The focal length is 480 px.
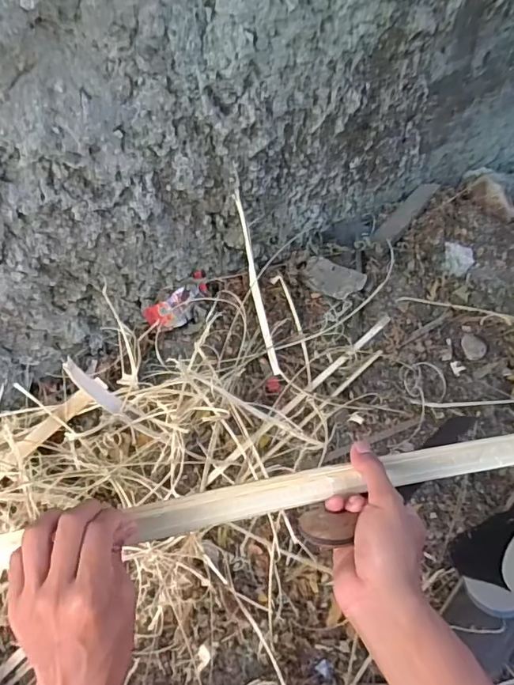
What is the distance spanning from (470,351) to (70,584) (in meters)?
0.74

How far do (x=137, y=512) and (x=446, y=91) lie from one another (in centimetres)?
89.9

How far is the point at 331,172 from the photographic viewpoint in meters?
0.85

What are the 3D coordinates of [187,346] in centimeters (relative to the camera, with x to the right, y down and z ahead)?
(-11.8, 0.6, 82.3)

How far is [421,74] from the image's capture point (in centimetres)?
81.2

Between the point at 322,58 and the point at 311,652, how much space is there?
82.9cm

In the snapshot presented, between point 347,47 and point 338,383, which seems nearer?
point 347,47

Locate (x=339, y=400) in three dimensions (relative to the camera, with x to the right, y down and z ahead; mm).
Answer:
(138, 97, 805)

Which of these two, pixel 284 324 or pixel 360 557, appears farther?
pixel 284 324

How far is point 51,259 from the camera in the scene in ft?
2.15

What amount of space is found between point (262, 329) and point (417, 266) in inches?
12.46

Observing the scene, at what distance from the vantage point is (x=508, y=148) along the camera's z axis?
1.17 meters

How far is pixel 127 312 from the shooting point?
82.0 centimetres

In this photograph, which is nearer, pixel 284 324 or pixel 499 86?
pixel 284 324

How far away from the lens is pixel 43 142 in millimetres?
544

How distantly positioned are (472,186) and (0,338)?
36.23 inches

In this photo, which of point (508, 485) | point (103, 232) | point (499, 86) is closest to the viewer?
point (103, 232)

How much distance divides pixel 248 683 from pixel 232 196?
2.274ft

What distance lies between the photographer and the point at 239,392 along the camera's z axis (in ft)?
2.64

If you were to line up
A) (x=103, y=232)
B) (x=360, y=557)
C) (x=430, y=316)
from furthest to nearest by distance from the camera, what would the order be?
(x=430, y=316), (x=103, y=232), (x=360, y=557)

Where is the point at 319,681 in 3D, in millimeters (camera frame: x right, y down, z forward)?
(87, 474, 676)

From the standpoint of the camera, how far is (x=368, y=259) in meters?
0.92

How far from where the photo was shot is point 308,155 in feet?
2.55
